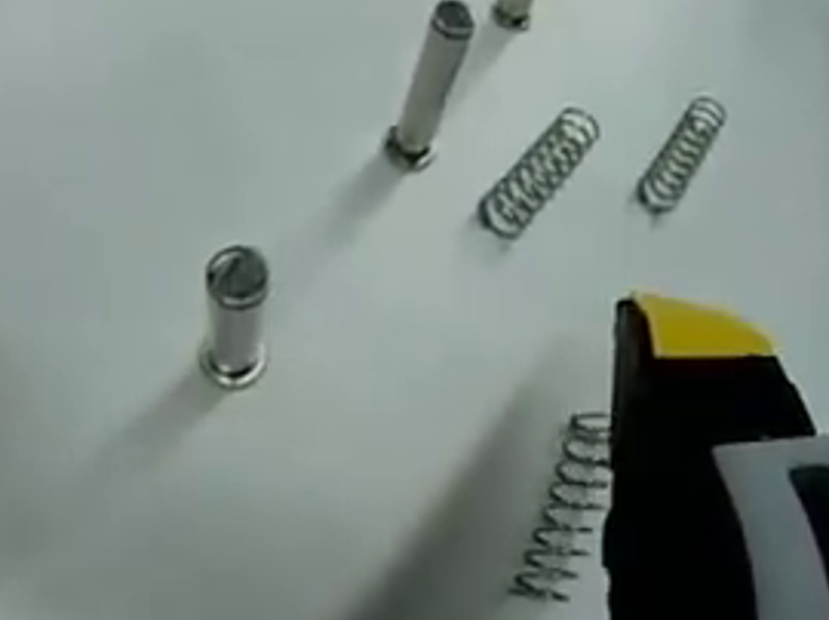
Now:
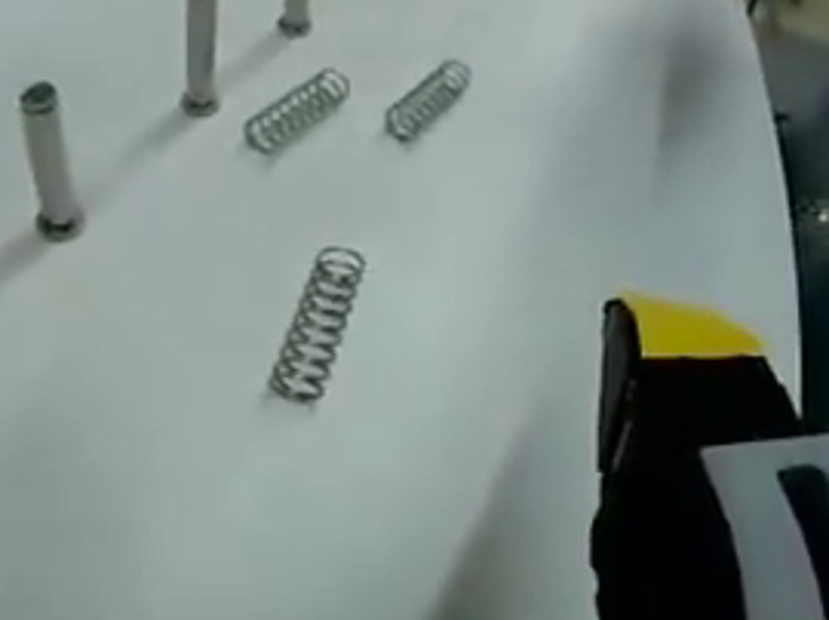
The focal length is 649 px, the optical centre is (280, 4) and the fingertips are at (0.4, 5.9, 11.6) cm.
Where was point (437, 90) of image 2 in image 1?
[692, 141]
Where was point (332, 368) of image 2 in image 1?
[582, 559]
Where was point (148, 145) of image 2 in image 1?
[340, 215]
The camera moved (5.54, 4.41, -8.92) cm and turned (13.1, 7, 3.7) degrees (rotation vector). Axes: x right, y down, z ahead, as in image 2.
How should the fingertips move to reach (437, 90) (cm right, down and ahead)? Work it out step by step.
Same point in image 1: (692, 141)
Lens distortion: too large to triangulate
Depth by eye ≈ 28.1 cm
Right of the camera ≈ 7.0 cm
Down from the camera ≈ 3.8 cm
From the fingertips = (right, down, depth) − fingertips = (7.0, 3.8, 28.1) − (0.4, 5.9, 11.6) = (6.6, -2.1, 16.5) cm
Between the fingers? no
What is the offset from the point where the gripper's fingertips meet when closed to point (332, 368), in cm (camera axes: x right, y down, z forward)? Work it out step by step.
Same point in image 1: (582, 559)
Lens distortion: too large to triangulate
Depth by eye ≈ 16.9 cm
Right of the camera ≈ 1.5 cm
Down from the camera ≈ 10.7 cm
From the fingertips = (right, down, depth) − fingertips = (1.5, 10.7, 16.9) − (0.4, 5.9, 11.6) = (1.1, 4.8, 5.3) cm
Between the fingers? no
